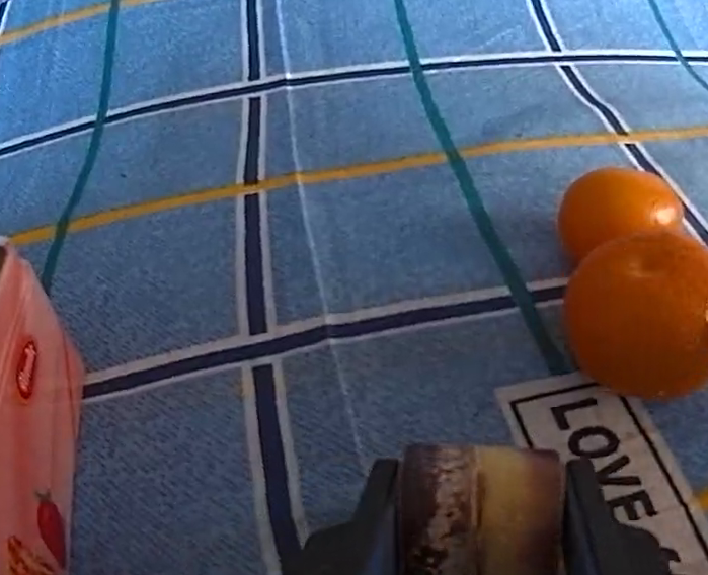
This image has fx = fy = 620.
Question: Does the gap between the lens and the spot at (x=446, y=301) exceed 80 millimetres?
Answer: yes

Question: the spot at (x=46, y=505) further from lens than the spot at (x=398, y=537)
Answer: yes

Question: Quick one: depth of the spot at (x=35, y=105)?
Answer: Along the camera's viewing axis, the spot at (x=35, y=105) is 283 millimetres out.

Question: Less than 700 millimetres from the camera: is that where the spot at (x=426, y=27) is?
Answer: yes

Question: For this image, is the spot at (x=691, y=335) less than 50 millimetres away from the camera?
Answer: no

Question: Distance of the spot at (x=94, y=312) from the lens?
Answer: The spot at (x=94, y=312) is at a depth of 190 millimetres.

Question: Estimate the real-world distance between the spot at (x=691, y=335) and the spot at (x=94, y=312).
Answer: The 3D distance between the spot at (x=691, y=335) and the spot at (x=94, y=312) comes to 174 millimetres.

